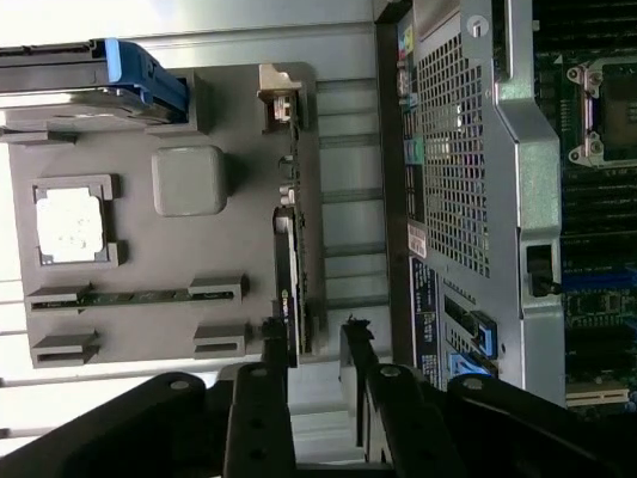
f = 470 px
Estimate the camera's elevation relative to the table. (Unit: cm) 33.7
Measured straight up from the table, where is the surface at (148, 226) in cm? 0.0
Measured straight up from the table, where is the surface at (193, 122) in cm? 4.2
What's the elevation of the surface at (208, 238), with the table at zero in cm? 0.0
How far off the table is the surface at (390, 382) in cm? 23.7
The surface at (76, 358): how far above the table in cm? 2.6
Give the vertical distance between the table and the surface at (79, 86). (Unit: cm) 15.3
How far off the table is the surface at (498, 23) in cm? 14.7
